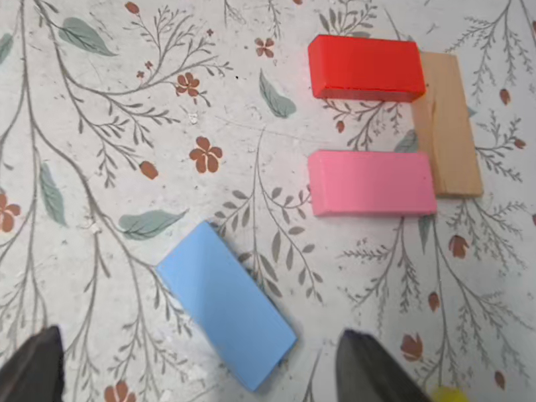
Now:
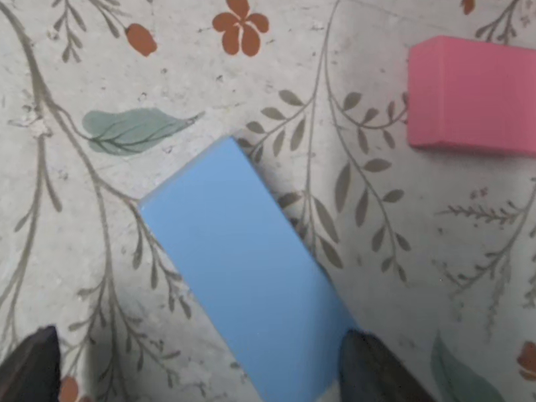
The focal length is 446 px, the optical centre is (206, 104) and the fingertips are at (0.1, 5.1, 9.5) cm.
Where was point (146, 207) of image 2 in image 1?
[159, 270]
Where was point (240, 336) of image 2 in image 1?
[224, 346]
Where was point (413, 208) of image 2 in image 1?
[321, 255]
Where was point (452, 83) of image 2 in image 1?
[329, 176]
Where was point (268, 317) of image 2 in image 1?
[240, 332]
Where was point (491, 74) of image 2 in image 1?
[352, 169]
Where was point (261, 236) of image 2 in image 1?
[230, 281]
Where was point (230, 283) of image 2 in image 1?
[215, 312]
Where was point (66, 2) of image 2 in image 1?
[104, 153]
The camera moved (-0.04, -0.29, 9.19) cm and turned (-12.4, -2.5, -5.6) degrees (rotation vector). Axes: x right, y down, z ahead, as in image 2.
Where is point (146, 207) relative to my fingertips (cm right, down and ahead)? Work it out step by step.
Match in image 1: (159, 270)
Lens distortion: small, but non-square pixels can throw off triangulation
Estimated depth ≈ 10.6 cm
Right of the camera ≈ -1.4 cm
Down from the camera ≈ 2.3 cm
Offset = (right, down, depth) − fingertips = (-1.4, 2.3, 10.6) − (0.1, 5.1, 9.5) = (-1.5, -2.8, 1.1) cm
Between the fingers? no
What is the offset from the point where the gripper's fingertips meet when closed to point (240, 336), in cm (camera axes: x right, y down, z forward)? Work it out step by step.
Match in image 1: (224, 346)
Lens distortion: small, but non-square pixels can throw off triangulation
Estimated depth ≈ 10.4 cm
Right of the camera ≈ 0.8 cm
Down from the camera ≈ 5.0 cm
Offset = (right, down, depth) − fingertips = (0.8, 5.0, 10.4) − (0.1, 5.1, 9.5) = (0.7, -0.1, 0.9) cm
Between the fingers? maybe
